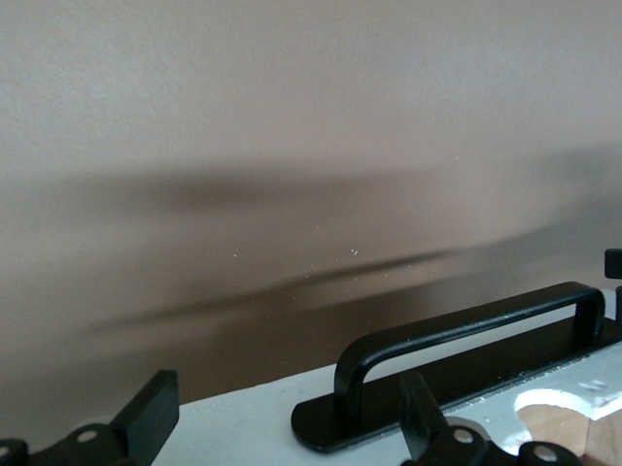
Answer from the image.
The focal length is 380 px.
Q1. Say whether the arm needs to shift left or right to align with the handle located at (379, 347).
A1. right

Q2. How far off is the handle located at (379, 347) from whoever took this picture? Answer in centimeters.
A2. 16.6

